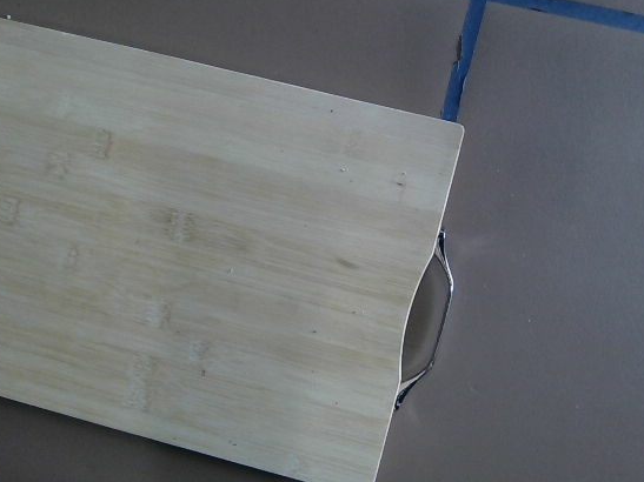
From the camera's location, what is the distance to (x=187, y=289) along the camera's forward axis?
13.91 inches

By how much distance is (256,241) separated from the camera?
1.140ft

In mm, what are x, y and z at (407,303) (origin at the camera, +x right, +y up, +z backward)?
(54, -39, -340)

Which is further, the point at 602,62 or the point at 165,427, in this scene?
the point at 165,427

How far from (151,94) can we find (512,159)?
0.767 ft

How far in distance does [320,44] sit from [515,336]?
225 mm

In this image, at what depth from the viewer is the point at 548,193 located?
0.338 m

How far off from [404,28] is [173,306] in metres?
0.231

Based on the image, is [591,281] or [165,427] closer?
[591,281]

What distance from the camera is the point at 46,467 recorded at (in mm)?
379

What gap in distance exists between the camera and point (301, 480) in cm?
35.3

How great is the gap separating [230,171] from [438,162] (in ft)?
0.431

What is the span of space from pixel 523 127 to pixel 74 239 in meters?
0.296

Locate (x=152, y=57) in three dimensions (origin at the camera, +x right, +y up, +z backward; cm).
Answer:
(-10.9, 11.8, -35.3)

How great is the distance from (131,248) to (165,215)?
3.1 centimetres

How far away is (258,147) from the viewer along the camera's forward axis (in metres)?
0.346

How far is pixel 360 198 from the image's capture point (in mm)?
340

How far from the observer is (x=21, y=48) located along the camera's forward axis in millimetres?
362

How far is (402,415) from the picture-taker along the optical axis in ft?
1.157

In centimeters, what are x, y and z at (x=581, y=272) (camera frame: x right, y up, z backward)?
(16.3, -2.0, -33.8)
